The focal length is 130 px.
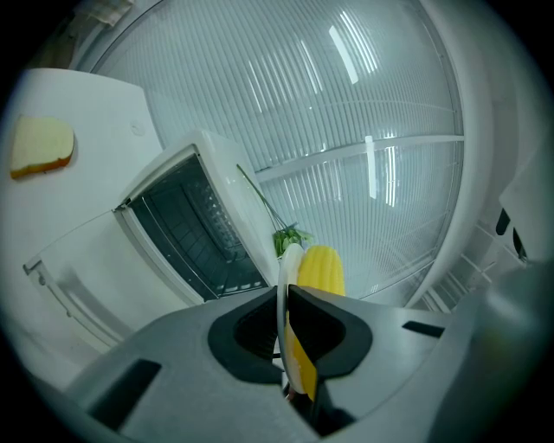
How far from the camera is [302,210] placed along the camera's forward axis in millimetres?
507

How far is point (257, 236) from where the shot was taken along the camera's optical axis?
0.759 feet

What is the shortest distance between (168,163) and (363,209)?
2.136 feet

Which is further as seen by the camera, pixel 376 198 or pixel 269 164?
pixel 376 198

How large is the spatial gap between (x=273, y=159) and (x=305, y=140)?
0.12 meters

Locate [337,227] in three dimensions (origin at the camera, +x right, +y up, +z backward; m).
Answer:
(0.258, -0.030, -0.555)

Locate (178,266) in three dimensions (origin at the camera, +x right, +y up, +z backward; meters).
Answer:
(-0.251, -0.112, -0.270)

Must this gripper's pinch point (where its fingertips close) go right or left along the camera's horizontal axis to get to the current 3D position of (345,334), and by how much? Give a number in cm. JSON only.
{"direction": "right", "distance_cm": 2.1}

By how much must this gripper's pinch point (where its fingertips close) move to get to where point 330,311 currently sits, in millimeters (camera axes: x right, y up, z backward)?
(20, 3, 49)

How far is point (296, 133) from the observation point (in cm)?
37.0

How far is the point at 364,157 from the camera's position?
41.5 cm

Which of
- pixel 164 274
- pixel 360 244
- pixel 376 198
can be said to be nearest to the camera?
pixel 164 274

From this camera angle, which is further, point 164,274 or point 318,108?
point 318,108

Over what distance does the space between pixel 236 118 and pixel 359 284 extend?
112.9 cm

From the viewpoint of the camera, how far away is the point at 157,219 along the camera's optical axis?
252 mm

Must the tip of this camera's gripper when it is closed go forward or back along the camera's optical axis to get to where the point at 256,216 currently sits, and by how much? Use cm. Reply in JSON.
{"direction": "forward", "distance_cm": 14.6}

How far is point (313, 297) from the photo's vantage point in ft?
0.27

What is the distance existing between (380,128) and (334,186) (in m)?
0.29

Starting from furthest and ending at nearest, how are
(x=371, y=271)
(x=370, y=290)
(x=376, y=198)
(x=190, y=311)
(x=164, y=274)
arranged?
(x=370, y=290)
(x=371, y=271)
(x=376, y=198)
(x=164, y=274)
(x=190, y=311)

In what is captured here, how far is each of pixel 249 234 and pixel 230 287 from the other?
22.7 cm

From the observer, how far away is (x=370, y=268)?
715mm

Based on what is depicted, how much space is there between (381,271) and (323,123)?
3.156 ft

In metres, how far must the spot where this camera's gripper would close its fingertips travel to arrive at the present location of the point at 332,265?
0.06

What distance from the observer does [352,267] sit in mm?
688

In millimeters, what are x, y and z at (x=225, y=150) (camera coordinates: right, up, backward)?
(-92, 122, -197)

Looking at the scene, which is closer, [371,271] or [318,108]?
[318,108]

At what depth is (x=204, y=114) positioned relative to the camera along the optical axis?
317 mm
